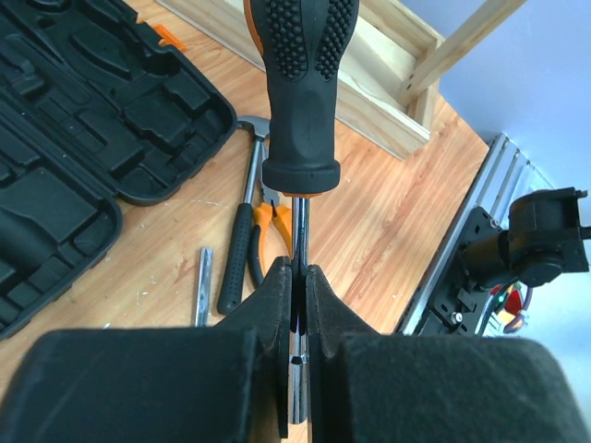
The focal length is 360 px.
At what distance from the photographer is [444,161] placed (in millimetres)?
545

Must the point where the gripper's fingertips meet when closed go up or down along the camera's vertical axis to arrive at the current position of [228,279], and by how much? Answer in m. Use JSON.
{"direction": "down", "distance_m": 0.029}

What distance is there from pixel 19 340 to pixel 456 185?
0.535 metres

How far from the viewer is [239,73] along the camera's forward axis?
1.386 ft

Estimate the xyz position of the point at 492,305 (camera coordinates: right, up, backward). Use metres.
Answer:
(0.252, -0.107, -0.470)

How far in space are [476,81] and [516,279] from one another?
38.3cm

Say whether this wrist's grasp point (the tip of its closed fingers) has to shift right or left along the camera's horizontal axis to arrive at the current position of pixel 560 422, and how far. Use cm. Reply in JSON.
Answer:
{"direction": "right", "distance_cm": 2.2}

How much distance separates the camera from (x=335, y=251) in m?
0.395

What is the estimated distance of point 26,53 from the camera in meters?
0.300

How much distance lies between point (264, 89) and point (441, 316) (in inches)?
13.43

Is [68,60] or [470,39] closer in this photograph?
[68,60]

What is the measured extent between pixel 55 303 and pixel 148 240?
81 millimetres

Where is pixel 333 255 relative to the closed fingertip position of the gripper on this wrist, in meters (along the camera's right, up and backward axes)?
(0.036, -0.014, -0.243)

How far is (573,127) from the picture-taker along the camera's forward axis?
0.596m

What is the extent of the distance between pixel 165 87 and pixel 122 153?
0.085 m

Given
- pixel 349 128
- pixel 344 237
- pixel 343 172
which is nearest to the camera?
pixel 344 237

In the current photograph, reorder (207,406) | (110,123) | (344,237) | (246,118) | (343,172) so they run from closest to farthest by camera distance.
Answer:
(207,406)
(110,123)
(246,118)
(344,237)
(343,172)

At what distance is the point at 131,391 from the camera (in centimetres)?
3.0

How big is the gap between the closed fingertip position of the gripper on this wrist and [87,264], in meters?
0.185

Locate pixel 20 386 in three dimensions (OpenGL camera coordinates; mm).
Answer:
(-24, -14, -31)

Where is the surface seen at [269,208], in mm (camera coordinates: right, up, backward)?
(-31, 16, -354)

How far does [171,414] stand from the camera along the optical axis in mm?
29

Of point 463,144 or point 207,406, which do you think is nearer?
point 207,406

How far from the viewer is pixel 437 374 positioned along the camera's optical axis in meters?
0.031

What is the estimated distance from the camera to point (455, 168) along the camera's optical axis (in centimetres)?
55.3

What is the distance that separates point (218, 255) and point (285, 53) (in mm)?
255
